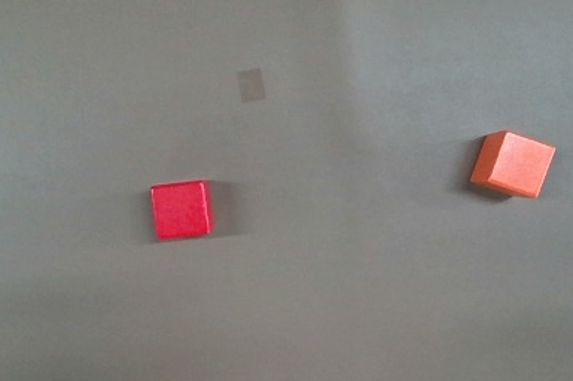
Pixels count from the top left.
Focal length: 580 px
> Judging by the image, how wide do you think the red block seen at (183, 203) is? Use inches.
approx. 2.1 inches
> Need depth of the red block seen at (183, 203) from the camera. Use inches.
approx. 20.8 inches
